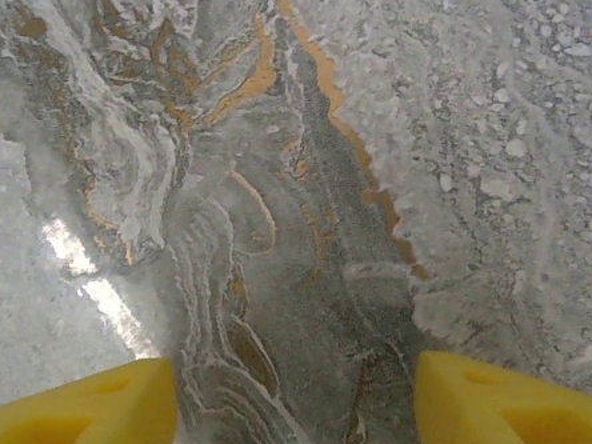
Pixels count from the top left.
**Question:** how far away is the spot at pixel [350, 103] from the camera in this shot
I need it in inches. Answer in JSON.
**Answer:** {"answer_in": 3.8}

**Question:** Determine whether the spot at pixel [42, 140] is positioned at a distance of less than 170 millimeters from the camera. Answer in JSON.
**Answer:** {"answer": true}

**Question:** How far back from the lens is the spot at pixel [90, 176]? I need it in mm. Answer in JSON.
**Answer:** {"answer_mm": 105}

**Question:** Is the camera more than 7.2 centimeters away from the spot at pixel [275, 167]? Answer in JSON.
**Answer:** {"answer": true}

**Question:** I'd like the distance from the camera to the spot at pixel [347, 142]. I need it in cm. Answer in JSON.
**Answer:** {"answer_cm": 9.6}

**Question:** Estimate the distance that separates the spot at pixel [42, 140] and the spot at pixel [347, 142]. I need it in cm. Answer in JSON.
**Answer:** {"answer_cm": 6.3}

